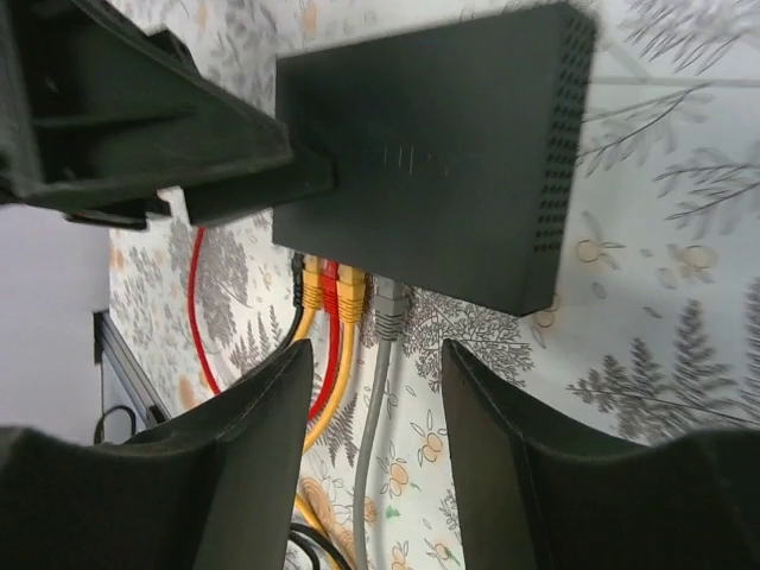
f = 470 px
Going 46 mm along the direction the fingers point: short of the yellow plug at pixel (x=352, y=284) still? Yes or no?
Yes.
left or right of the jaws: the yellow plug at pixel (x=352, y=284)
Left.
